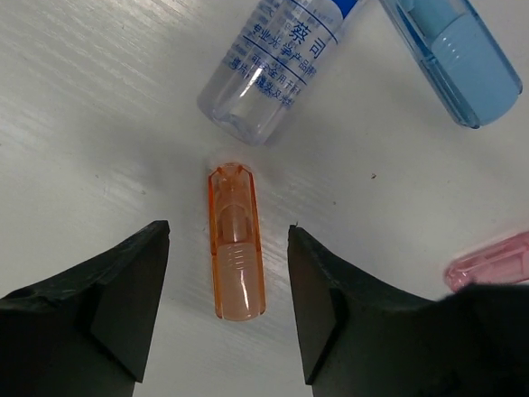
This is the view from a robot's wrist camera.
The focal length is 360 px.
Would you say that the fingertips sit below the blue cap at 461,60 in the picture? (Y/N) Y.
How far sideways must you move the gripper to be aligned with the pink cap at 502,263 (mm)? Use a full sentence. For the fingers to line up with the pink cap at 502,263, the hand should shift 147 mm to the right.
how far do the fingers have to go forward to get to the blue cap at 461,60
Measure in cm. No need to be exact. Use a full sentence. Only counting the approach direction, the blue cap at 461,60 is forward of the fingertip plane by 5 cm.
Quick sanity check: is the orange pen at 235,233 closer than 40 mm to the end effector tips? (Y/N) Y
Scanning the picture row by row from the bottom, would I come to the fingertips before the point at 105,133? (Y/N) Y.
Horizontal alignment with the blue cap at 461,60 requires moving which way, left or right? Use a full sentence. The lateral correction needed for the blue cap at 461,60 is to the right.
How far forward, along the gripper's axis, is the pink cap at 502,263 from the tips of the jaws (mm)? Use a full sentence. Moving straight along its axis, the tool tip reaches the level of the pink cap at 502,263 after 10 mm.
